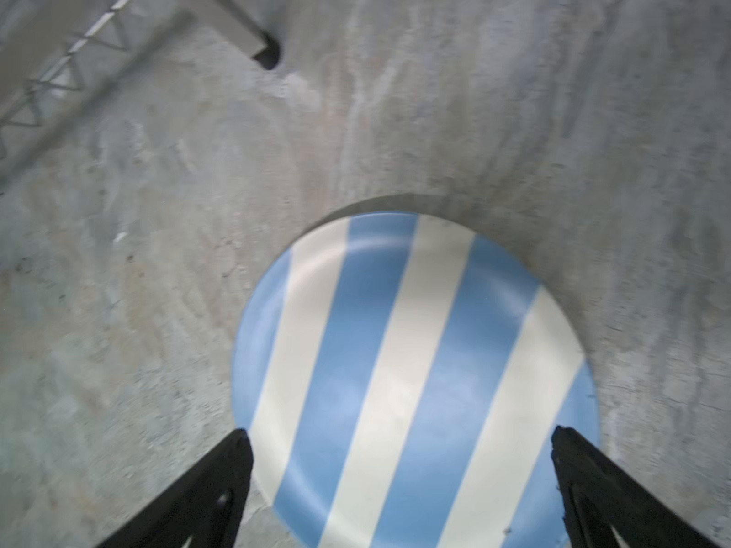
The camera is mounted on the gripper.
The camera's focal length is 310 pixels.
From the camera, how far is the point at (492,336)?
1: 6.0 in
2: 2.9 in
1
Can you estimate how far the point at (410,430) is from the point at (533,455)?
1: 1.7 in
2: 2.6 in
2
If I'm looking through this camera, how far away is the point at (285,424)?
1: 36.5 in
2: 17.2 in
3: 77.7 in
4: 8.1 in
4
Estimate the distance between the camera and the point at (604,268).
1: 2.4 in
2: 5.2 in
2
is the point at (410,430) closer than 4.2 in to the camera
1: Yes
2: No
2
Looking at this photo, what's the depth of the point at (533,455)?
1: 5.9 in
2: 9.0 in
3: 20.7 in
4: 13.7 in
1
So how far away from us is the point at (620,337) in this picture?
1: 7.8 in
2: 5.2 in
2
